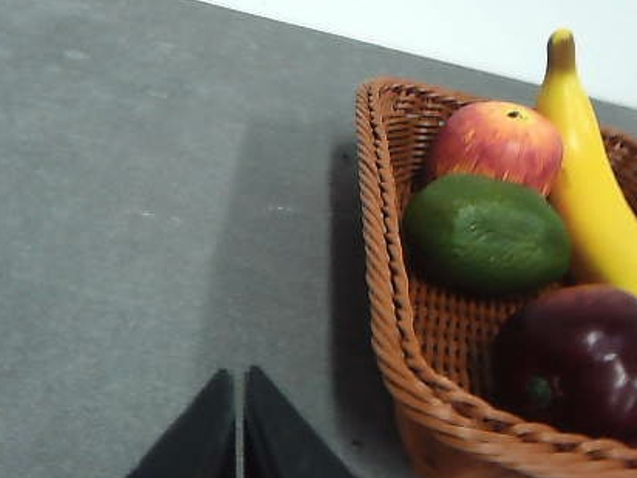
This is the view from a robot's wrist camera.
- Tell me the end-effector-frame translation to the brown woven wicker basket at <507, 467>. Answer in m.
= 0.078 to the right, 0.071 down, 0.066 forward
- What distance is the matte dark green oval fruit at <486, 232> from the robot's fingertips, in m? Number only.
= 0.231
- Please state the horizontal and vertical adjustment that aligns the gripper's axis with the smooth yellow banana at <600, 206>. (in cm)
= 19.0 to the right, 5.3 down
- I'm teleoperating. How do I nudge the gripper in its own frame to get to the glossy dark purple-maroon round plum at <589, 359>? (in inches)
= 4.8 to the right, 2.5 down, 4.4 forward
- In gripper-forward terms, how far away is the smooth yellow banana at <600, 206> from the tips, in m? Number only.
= 0.249
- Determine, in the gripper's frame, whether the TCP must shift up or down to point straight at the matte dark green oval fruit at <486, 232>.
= down
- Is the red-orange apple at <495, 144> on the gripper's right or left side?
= right
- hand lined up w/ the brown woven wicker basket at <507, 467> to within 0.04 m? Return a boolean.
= False
